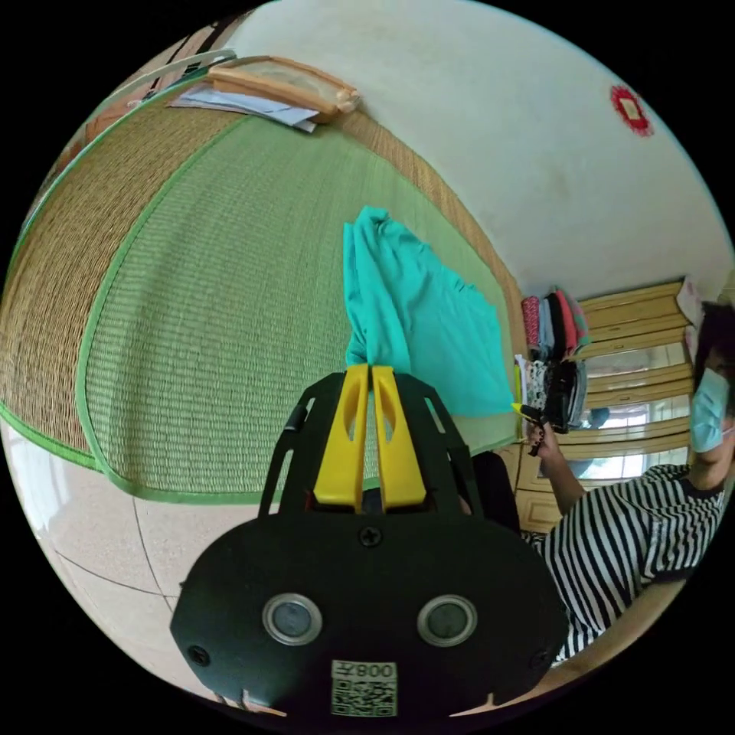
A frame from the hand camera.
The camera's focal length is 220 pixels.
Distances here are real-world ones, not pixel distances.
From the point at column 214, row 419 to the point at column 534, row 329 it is 1563 millimetres.
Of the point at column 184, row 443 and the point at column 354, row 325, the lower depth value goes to the point at column 184, row 443.
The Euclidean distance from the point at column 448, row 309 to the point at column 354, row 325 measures 269 millimetres.
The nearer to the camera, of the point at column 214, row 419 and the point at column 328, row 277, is the point at column 214, row 419.
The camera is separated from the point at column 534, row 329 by 1125 millimetres.
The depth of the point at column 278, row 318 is 223 millimetres.
